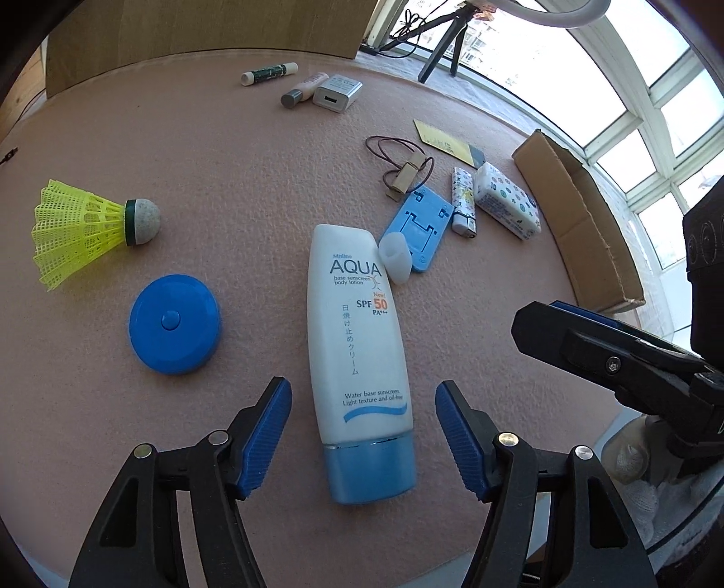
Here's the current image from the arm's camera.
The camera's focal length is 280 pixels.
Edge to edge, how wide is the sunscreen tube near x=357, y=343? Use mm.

about 45 mm

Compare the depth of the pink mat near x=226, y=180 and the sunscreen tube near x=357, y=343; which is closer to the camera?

the sunscreen tube

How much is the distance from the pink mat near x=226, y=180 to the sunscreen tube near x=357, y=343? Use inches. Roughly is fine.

about 6 in

